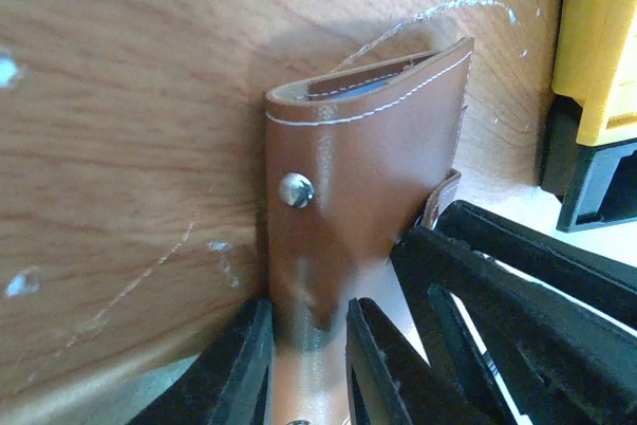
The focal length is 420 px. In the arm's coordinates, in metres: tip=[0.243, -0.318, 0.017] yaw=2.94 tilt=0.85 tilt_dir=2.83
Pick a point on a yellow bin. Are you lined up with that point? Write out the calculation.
Yellow bin: pixel (598, 59)
Spot straight below the gripper: (306, 323)
Error right in the picture ≈ 0.179 m
Error up in the picture ≈ 0.028 m
Picture right, in the arm's axes = (cos(yaw), sin(yaw)) = (cos(2.94), sin(2.94)) = (-0.980, 0.200)
Picture up, in the arm's axes = (-sin(yaw), cos(yaw)) = (-0.200, -0.980)
Move = error right * picture right + error up * picture up = 0.179 * (-0.980, 0.200) + 0.028 * (-0.200, -0.980) = (-0.181, 0.008) m
New position = tip + move = (0.243, -0.318) + (-0.181, 0.008) = (0.062, -0.310) m
Length of the move = sqrt((-0.181)^2 + 0.008^2) = 0.181 m
Lined up (within 0.02 m)? 0.181 >= 0.02, so no
